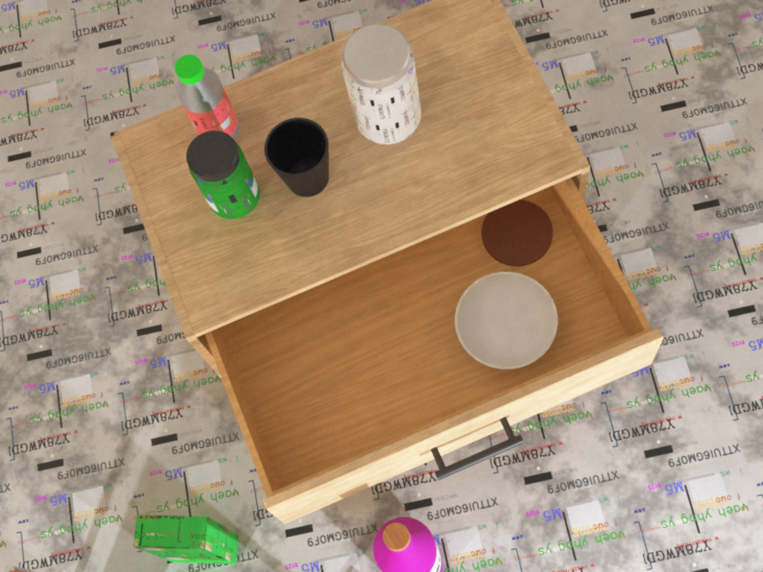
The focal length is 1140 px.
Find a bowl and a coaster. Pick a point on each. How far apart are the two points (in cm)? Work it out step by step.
Bowl: at (506, 320), depth ~ 138.8 cm
Coaster: at (517, 233), depth ~ 142.5 cm
Offset in the image plane ~ 10.9 cm
Depth offset = 142.5 - 138.8 = 3.7 cm
Distance = sqrt(offset in the image plane**2 + depth offset**2) = sqrt(10.9**2 + 3.7**2) = 11.5 cm
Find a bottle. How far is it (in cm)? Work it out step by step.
Pixel: (204, 97)
Edge pixels: (185, 109), (224, 90)
Size in pixels = sqrt((224 - 185)**2 + (109 - 90)**2) = 43 px
True size ~ 4.9 cm
Distance from the camera = focal length * true size / size in pixels = 1140 * 4.9 / 43 = 129.9 cm
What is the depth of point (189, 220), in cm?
134.3
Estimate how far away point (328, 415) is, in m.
1.38
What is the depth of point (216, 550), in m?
1.48
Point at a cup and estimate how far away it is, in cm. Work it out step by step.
Pixel: (299, 155)
Edge pixels: (296, 118), (296, 194)
Size in pixels = 194 - 118 = 76 px
True size ~ 8.9 cm
Distance from the camera = focal length * true size / size in pixels = 1140 * 8.9 / 76 = 133.5 cm
